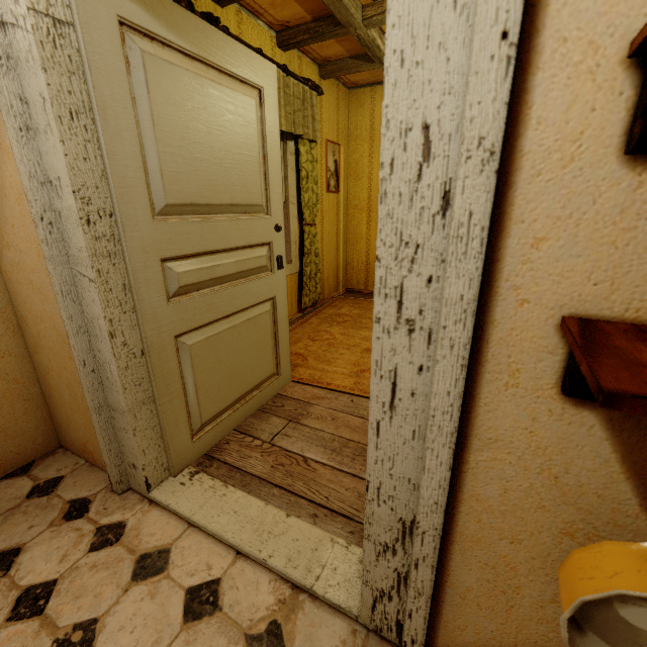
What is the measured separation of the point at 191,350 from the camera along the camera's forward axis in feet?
5.40

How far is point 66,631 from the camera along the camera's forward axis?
109cm

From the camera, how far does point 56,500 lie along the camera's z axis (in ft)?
5.19

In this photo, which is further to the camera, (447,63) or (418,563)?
(418,563)

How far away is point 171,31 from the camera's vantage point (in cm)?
131

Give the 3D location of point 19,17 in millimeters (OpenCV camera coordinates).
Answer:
(-918, -924, 978)

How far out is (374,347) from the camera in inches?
29.8

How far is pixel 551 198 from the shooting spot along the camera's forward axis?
21.0 inches

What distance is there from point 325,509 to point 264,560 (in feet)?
1.15

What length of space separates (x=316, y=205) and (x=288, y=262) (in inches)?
31.2

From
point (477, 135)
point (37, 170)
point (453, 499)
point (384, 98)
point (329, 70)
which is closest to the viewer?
point (477, 135)

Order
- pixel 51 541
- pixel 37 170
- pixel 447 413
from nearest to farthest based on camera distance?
pixel 447 413 → pixel 37 170 → pixel 51 541

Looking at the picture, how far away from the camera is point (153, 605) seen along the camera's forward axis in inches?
45.7

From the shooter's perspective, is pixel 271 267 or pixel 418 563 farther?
pixel 271 267

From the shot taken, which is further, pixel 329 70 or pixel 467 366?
pixel 329 70

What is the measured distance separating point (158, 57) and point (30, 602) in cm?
211

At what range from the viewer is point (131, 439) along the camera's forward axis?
1.48 meters

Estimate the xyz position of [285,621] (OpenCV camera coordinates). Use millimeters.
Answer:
(-130, 1023, 1111)

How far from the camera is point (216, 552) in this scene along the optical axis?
134 cm

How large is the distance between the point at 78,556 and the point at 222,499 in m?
0.58

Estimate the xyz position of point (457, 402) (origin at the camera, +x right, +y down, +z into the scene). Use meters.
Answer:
(0.27, 0.16, 0.65)

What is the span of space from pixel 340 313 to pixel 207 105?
3.01 metres

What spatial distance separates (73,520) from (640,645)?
195 cm
